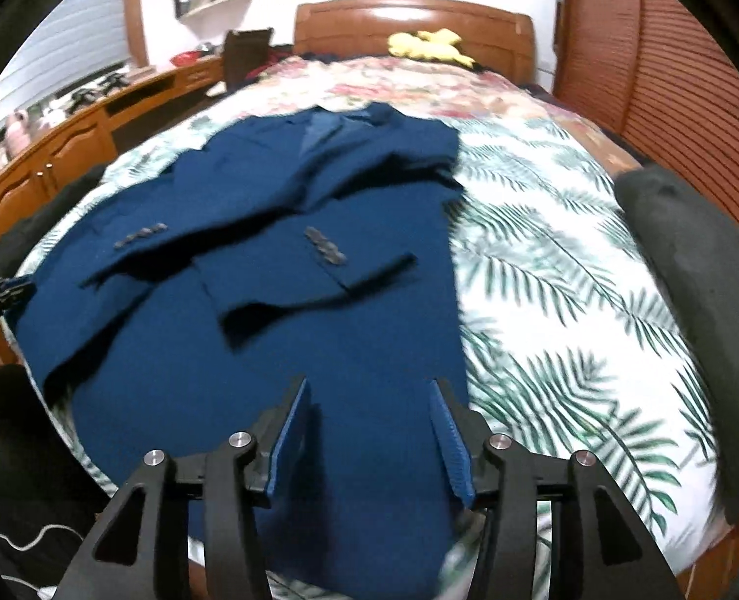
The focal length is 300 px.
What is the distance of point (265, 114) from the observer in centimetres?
63.6

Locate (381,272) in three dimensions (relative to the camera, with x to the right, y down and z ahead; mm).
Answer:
(8, -18, 196)

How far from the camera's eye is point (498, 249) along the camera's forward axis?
245mm

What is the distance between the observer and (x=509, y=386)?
15.0cm

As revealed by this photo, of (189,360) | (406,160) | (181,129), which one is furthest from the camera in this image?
(181,129)

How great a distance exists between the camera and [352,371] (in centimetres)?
14.8

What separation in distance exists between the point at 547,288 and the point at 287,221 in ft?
0.736

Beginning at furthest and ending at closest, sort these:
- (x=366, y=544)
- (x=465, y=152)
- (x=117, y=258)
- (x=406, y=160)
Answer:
1. (x=465, y=152)
2. (x=406, y=160)
3. (x=117, y=258)
4. (x=366, y=544)

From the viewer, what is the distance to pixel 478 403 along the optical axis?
0.144 metres

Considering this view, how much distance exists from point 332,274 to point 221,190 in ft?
0.681

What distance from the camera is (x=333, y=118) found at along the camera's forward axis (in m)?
0.514

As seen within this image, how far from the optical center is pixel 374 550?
3.45 inches

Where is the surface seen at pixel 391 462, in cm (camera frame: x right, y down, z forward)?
(0.9, 6.9, 11.4)

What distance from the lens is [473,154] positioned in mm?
394

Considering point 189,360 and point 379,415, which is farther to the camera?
point 189,360

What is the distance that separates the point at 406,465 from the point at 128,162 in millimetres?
880

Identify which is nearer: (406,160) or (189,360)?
(189,360)

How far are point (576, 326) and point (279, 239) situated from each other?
0.776ft

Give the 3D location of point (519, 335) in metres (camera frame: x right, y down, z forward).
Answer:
(0.097, 0.023, 0.177)

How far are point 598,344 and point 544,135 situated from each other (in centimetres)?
48.3

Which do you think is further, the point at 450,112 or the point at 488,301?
the point at 450,112

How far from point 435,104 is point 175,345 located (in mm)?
793

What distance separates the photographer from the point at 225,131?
457mm
